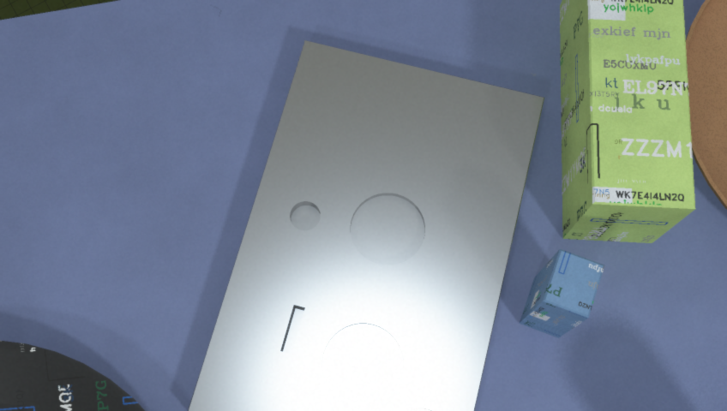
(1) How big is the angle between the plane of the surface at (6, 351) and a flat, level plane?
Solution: approximately 26 degrees
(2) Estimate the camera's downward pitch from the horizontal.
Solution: approximately 73 degrees
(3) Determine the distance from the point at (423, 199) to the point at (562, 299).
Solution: approximately 4 in
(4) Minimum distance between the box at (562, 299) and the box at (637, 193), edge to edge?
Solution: approximately 1 in
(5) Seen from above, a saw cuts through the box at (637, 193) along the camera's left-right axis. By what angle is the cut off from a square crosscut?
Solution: approximately 4 degrees
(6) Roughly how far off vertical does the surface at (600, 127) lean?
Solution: approximately 90 degrees
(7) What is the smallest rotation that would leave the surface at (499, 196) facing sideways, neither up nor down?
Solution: approximately 90 degrees
